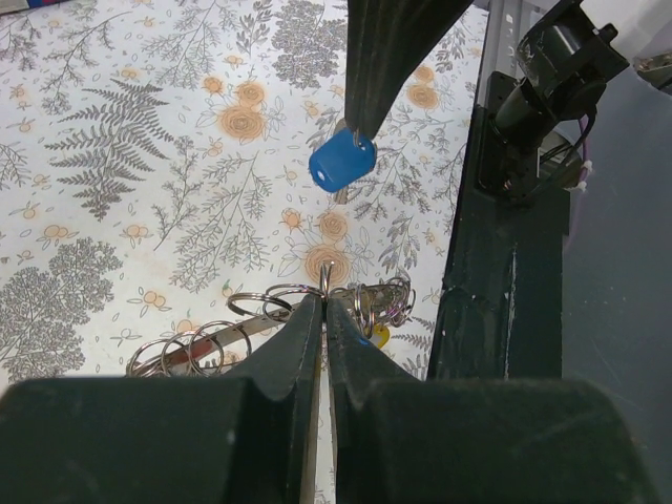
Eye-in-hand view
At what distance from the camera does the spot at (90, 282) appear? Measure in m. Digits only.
0.313
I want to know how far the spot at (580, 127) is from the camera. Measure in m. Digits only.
0.513
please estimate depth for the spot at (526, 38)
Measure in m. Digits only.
0.393
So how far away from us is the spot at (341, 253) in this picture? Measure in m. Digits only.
0.373
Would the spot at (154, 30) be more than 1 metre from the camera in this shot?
No
